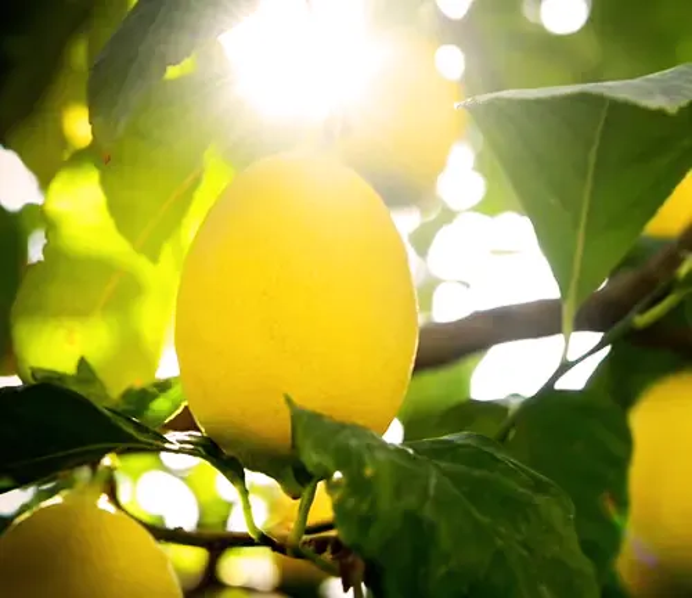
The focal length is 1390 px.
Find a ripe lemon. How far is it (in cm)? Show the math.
Pixel: (295, 307)
Edge pixels: (265, 471), (325, 155)
Span in the image = √((325 − 265)² + (471 − 155)²) = 322 px
Real span ≈ 8.3 cm
Distance from the camera = focal length × real span / span in the image = 1390 × 8.3 / 322 = 35.8 cm
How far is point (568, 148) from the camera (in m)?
0.400
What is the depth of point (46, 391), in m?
0.356
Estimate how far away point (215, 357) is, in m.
0.355
